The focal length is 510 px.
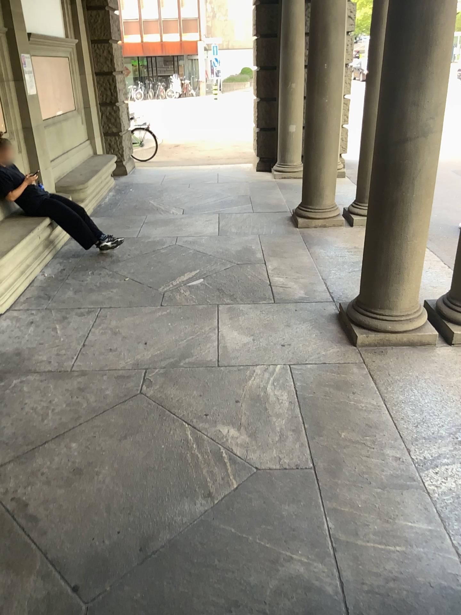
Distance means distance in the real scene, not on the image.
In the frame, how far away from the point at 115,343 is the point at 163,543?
186cm

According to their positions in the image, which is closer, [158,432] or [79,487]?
[79,487]

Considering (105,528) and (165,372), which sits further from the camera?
(165,372)

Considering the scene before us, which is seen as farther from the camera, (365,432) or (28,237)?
(28,237)

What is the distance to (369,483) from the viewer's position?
2.49 meters

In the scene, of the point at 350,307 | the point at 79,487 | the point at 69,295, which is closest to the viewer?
the point at 79,487

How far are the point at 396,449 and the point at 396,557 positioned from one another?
669 millimetres

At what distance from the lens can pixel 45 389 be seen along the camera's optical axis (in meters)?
3.28

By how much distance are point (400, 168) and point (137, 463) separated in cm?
240

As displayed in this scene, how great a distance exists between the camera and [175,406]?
3092 millimetres

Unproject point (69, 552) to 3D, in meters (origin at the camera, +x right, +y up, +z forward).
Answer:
(-0.68, -1.06, 2.17)

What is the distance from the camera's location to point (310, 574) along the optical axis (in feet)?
6.76

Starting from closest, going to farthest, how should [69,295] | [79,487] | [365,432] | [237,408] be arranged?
[79,487] < [365,432] < [237,408] < [69,295]

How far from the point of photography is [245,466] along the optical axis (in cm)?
262

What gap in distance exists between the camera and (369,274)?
3615mm

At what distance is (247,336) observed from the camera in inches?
153

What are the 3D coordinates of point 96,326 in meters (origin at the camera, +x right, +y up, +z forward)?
(-1.06, -0.21, 4.06)

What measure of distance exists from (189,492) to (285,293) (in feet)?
8.06

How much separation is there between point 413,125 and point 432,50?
1.37ft

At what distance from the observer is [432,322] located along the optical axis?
390 centimetres

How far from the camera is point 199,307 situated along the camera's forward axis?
4352 mm

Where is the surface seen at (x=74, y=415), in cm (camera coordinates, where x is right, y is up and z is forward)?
(-91, -68, 302)

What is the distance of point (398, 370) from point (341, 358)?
0.39m
